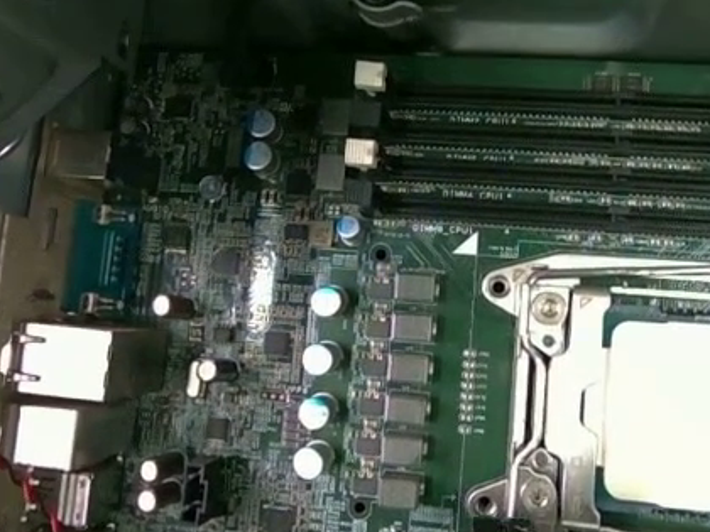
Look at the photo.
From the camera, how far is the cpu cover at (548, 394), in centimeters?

Roughly 16.4 centimeters from the viewpoint.

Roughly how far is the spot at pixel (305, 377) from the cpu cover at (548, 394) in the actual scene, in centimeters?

Around 6.2 centimeters, point to point.

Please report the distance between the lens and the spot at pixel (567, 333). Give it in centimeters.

About 16.5 centimeters.

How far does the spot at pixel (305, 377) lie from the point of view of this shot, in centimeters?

About 17.7 centimeters.

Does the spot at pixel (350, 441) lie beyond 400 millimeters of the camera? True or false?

false

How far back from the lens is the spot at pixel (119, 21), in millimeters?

The camera is 148 millimeters from the spot at pixel (119, 21).

